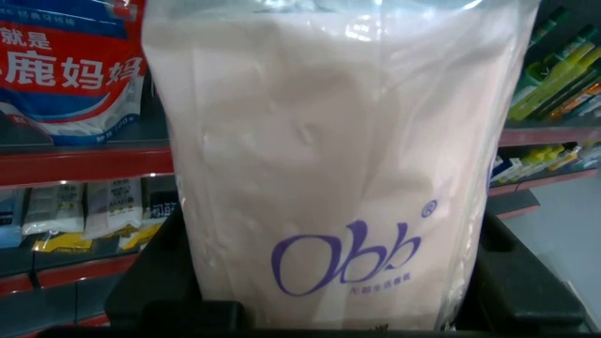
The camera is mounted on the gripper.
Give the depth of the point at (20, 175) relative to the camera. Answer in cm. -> Roughly 32.8 cm.
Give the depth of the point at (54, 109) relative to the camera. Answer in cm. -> Roughly 29.8 cm.
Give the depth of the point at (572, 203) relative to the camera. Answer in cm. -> Roughly 215.8 cm.
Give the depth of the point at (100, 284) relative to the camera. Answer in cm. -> Roughly 93.7 cm.
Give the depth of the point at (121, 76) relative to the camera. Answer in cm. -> Roughly 30.1 cm.
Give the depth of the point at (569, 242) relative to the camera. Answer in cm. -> Roughly 195.1 cm.
